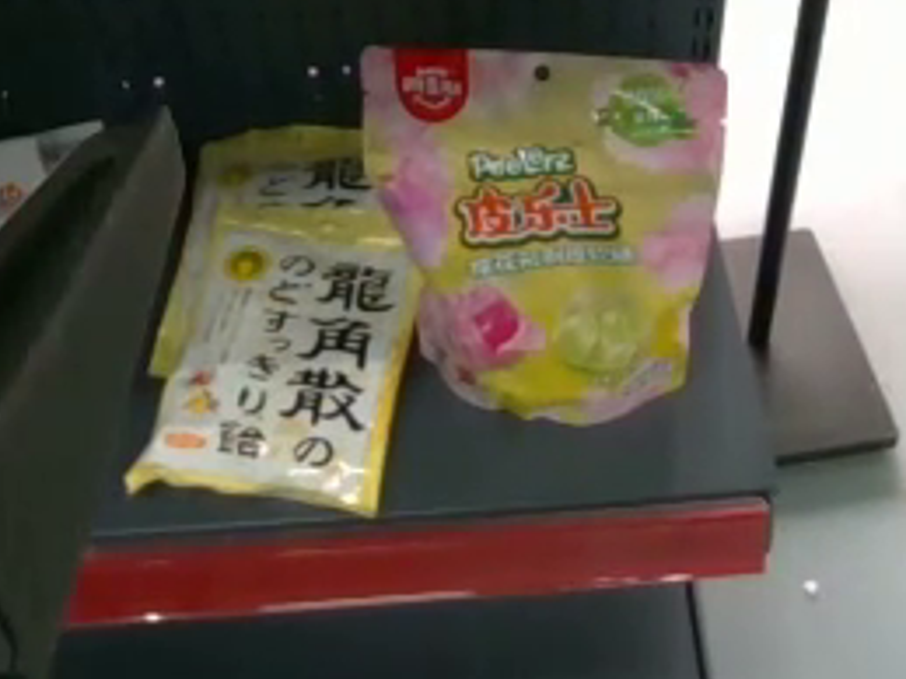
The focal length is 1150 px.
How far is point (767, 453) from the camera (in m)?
0.623
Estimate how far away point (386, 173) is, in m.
0.565
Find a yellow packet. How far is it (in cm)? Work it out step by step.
Pixel: (543, 152)
Edges: (400, 227), (707, 247)
Apparent size = sqrt((707 - 400)^2 + (247 - 227)^2) = 308 px
Real size: about 15.2 cm
Distance = focal length * real size / apparent size = 1150 * 15.2 / 308 = 56.8 cm
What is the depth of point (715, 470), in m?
0.617
